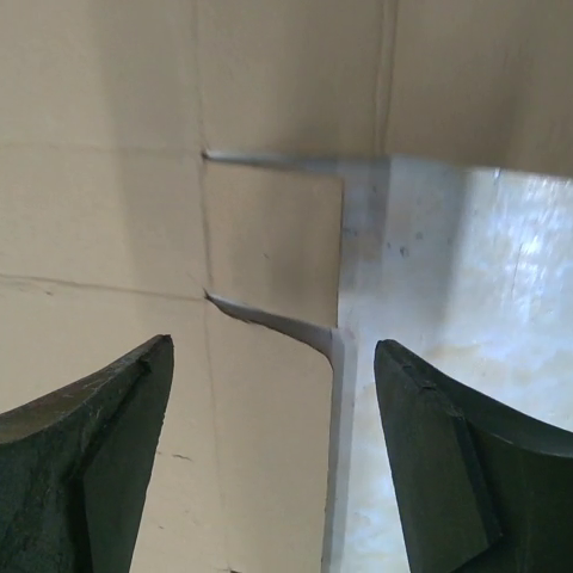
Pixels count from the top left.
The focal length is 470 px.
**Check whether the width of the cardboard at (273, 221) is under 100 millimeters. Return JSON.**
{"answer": true}

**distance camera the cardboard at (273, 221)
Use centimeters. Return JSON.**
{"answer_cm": 17.6}

